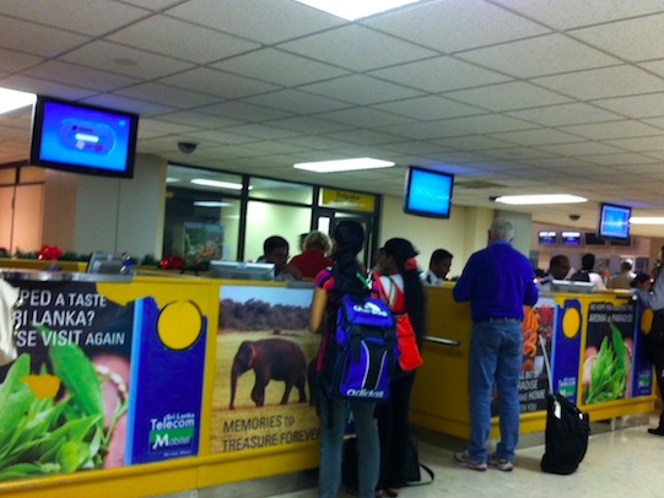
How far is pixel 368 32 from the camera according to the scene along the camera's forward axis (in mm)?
3756

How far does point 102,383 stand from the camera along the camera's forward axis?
9.95 ft

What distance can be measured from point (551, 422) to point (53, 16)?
3858 mm

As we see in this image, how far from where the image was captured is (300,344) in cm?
375

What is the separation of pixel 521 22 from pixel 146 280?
7.24 ft

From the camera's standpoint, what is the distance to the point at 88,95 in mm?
5717

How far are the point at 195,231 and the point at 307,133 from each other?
436 centimetres

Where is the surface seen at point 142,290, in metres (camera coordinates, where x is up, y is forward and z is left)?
(-0.19, 3.17, 0.87)

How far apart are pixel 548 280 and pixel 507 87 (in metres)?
1.70

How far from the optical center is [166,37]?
4.03m

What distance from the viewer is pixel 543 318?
16.8 ft

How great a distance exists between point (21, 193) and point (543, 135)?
27.1 ft

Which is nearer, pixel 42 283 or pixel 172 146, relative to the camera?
pixel 42 283

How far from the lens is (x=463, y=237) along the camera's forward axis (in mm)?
14344

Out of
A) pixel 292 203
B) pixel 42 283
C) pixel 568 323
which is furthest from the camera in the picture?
pixel 292 203

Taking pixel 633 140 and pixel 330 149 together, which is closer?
pixel 633 140

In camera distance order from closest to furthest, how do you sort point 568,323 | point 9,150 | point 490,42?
point 490,42
point 568,323
point 9,150

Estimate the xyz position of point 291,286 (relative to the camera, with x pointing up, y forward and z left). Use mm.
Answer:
(-204, 3748, 221)

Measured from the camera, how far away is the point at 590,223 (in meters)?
16.1

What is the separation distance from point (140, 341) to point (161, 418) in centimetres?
39

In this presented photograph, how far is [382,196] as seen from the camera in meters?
13.0

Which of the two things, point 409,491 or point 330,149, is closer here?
point 409,491

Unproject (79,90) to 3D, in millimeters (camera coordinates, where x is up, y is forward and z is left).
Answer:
(1284, 5564, 2043)
